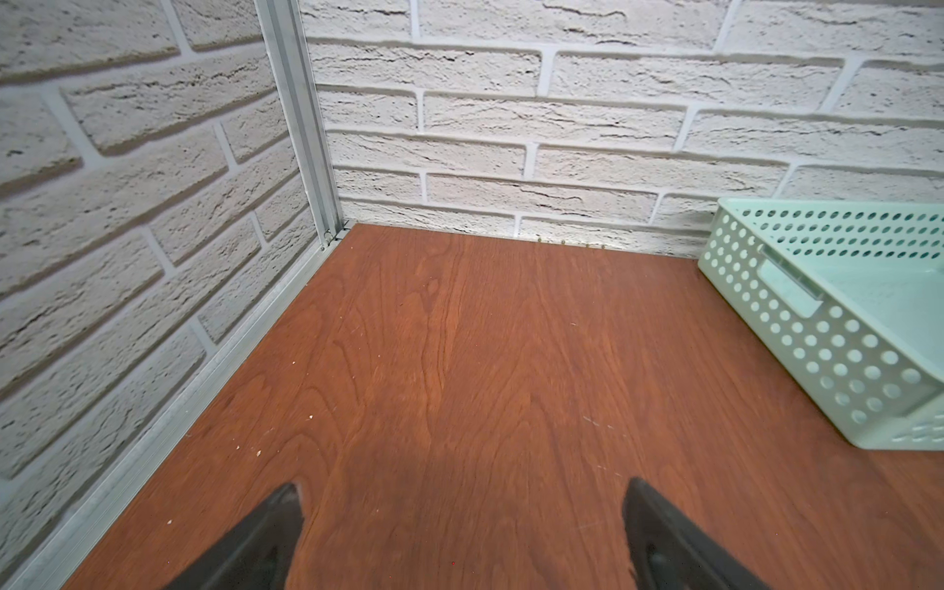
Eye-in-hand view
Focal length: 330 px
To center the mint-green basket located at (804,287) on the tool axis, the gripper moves 28.6cm to the right and 2.7cm down.
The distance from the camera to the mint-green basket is 27.8cm.
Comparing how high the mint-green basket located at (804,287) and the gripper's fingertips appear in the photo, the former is higher.
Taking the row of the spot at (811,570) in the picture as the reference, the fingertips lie above it.
